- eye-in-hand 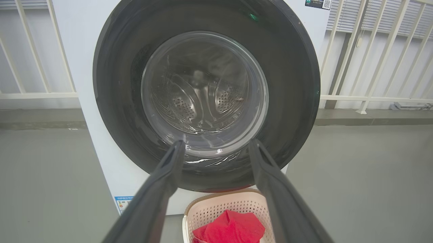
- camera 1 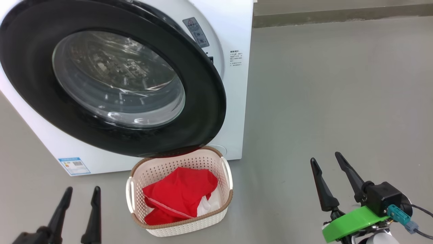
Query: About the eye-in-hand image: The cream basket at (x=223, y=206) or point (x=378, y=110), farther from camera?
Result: point (x=378, y=110)
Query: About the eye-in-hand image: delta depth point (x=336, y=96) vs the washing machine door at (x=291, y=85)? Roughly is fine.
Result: 104cm
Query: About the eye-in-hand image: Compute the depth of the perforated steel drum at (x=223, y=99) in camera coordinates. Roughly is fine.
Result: 48cm
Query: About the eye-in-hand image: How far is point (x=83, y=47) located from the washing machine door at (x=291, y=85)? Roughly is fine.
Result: 47cm
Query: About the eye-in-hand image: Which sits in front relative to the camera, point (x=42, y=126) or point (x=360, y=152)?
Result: point (x=42, y=126)
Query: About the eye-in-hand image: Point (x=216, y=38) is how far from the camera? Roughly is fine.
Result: 37cm
